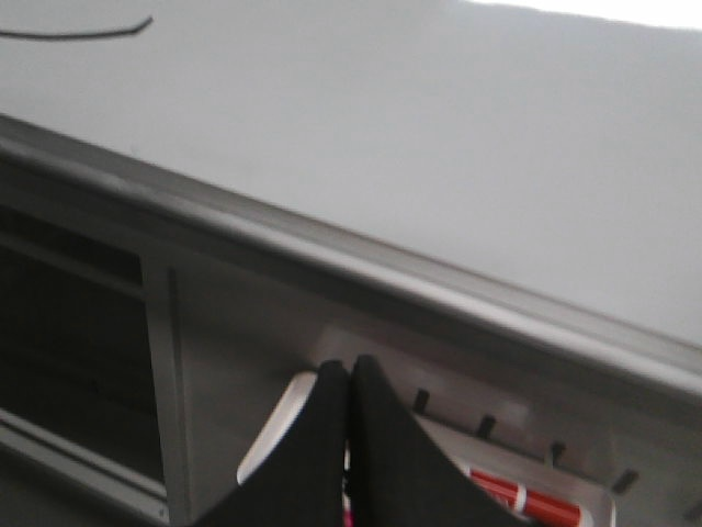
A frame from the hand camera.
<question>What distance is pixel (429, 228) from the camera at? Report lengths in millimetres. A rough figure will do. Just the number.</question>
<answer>228</answer>
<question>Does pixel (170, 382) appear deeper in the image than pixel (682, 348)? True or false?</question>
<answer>true</answer>
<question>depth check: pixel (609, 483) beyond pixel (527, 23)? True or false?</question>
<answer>true</answer>
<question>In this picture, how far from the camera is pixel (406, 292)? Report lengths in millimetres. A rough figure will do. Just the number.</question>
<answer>222</answer>
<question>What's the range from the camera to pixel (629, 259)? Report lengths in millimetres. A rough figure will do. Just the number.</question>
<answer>214</answer>
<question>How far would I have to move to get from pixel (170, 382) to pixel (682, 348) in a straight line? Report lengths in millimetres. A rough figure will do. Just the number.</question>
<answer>333</answer>
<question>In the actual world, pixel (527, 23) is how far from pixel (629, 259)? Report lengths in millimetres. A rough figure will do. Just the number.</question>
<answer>107</answer>
